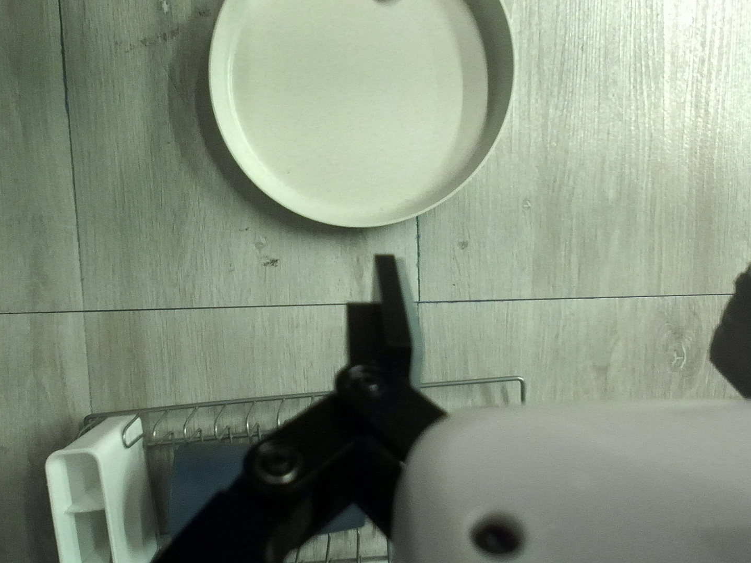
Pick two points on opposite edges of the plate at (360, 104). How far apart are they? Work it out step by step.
Physical size ≈ 24.2 cm
Edges: (214, 113), (506, 113)
Size in the image = 506 - 214 = 292 px
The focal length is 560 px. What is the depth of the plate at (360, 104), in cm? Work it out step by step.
Distance from the camera = focal length · physical size / size in the image = 560 · 24.2 / 292 = 46.4 cm
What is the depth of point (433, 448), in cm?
7.7
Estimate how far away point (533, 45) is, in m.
0.471
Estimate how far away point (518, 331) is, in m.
0.497
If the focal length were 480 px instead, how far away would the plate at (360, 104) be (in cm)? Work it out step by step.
Distance from the camera = focal length · physical size / size in the image = 480 · 24.2 / 292 = 39.8 cm
